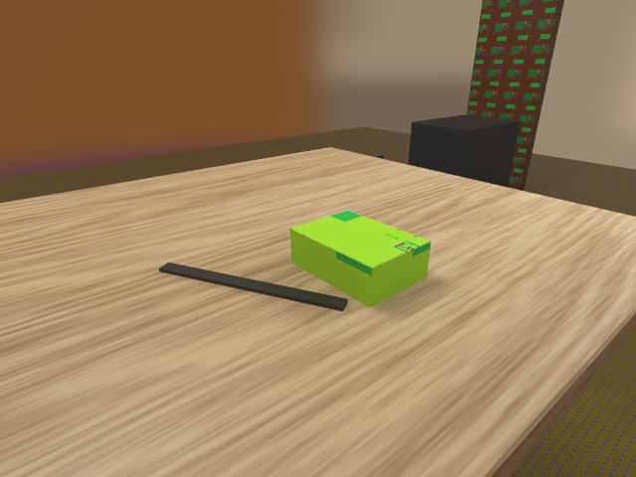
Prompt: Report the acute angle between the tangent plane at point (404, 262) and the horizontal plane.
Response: 90 deg.

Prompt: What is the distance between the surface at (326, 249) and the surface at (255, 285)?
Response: 7.6 centimeters.

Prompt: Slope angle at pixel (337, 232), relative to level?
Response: 0 deg.

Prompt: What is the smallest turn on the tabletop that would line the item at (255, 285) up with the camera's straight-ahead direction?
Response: 68 deg.

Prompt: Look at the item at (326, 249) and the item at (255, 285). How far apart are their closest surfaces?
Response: 0.9 centimeters.

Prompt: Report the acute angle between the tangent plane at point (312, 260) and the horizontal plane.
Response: 90 deg.

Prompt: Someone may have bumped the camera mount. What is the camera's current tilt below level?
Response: 24 deg.

